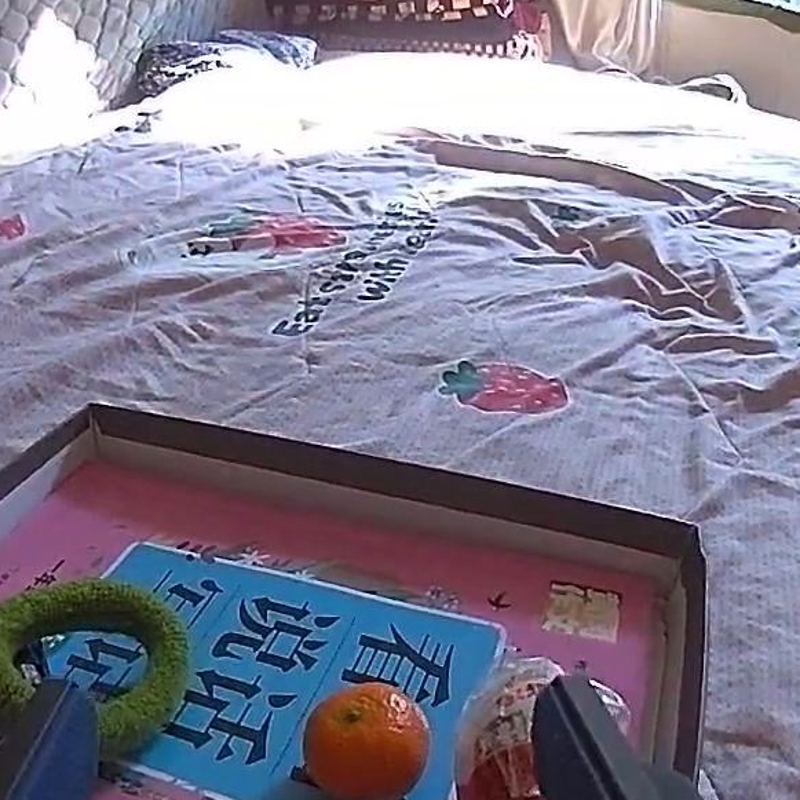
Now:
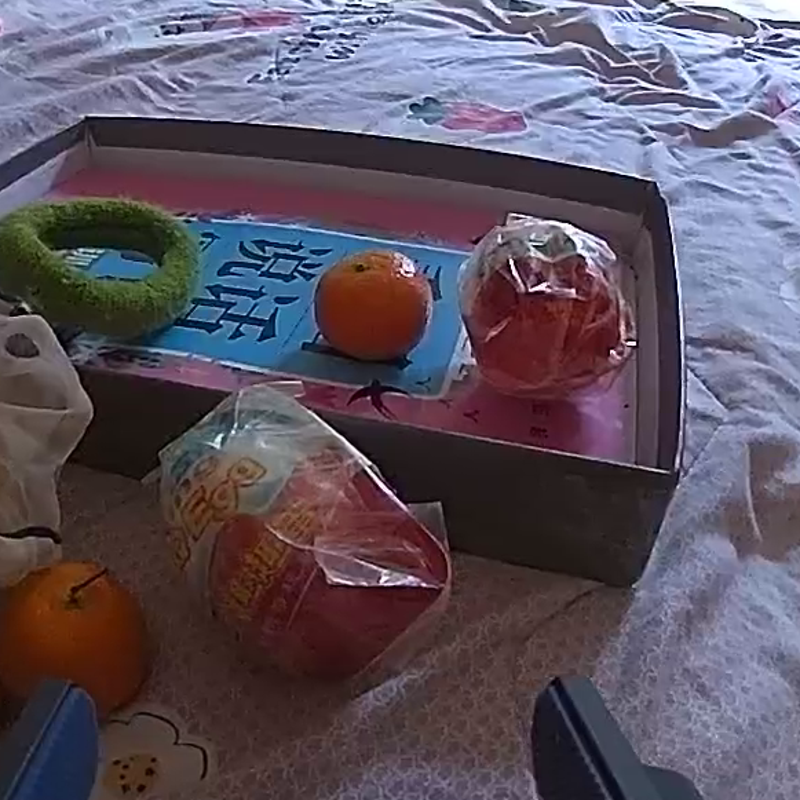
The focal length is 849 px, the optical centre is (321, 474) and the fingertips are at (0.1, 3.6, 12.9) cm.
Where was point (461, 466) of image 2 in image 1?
out of view
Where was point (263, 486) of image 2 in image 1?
out of view
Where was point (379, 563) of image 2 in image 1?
out of view
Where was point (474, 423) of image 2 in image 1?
out of view
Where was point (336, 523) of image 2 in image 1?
out of view
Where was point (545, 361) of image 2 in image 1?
out of view
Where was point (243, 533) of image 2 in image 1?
out of view
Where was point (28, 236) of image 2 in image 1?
[0, 659]
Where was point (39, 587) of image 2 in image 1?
out of view
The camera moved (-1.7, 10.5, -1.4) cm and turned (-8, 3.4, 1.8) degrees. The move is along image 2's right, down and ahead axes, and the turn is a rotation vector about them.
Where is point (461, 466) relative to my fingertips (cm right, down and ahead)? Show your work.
In image 1: out of view, so can't triangulate
Depth by eye: about 20.8 cm
Right of the camera = (x - centre x) * depth / focal length = (461 - 321) * 20.8 / 849 = 3.4 cm
Down from the camera = (y - centre y) * depth / focal length = (466 - 474) * 20.8 / 849 = -0.2 cm
Offset = (right, down, depth) - fingertips = (3.4, -0.2, 20.8) - (0.1, 3.6, 12.9) = (3.3, -3.8, 7.9) cm
Would the fingertips close on that exact spot? no
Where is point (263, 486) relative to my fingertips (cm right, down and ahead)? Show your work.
In image 1: out of view, so can't triangulate
Depth by eye: about 17.3 cm
Right of the camera = (x - centre x) * depth / focal length = (263 - 321) * 17.3 / 849 = -1.2 cm
Down from the camera = (y - centre y) * depth / focal length = (486 - 474) * 17.3 / 849 = 0.2 cm
Offset = (right, down, depth) - fingertips = (-1.2, 0.2, 17.3) - (0.1, 3.6, 12.9) = (-1.3, -3.4, 4.4) cm
Would the fingertips close on that exact spot? no
